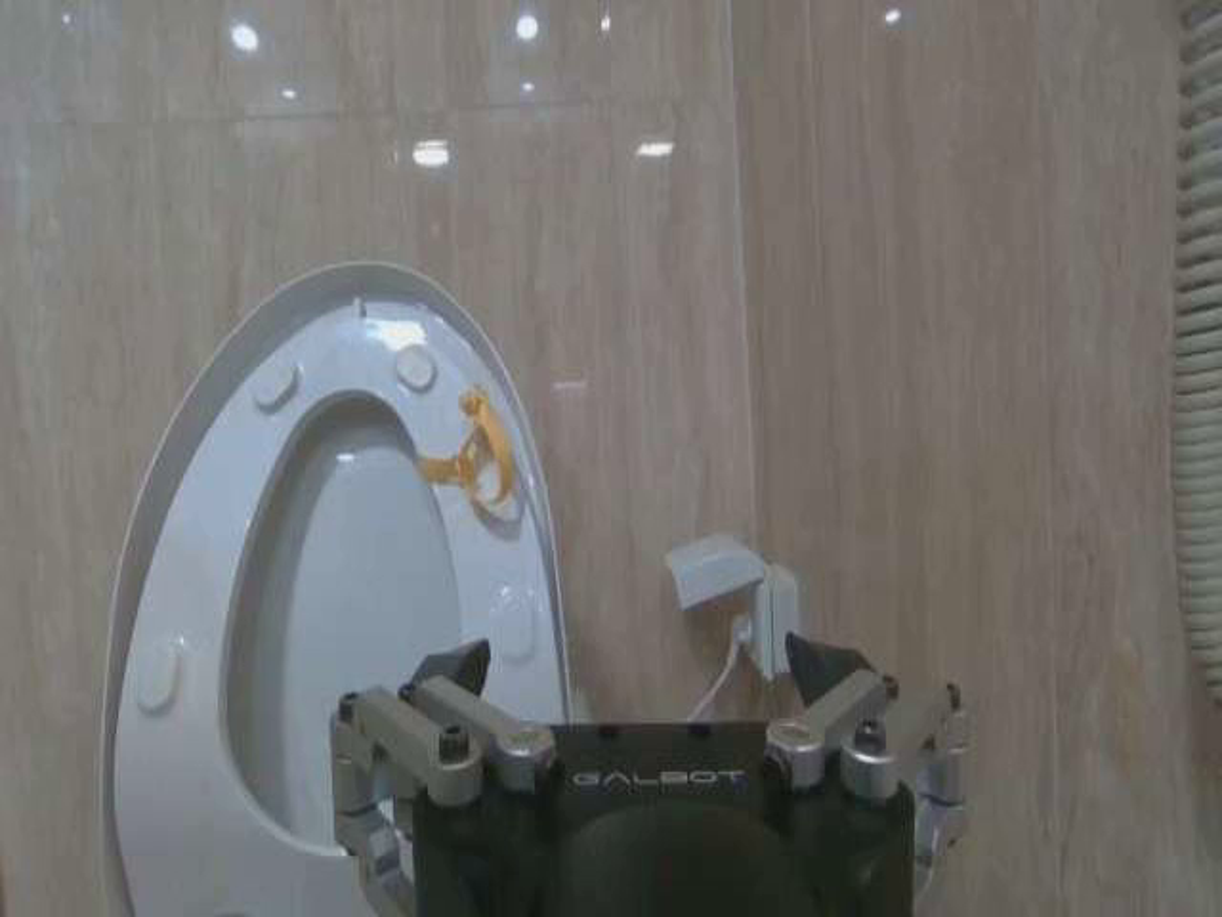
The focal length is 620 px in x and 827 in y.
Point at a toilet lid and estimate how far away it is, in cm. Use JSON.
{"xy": [308, 554], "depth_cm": 58.1}
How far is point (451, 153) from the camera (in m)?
0.844
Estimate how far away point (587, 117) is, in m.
0.864
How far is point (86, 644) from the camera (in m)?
0.796
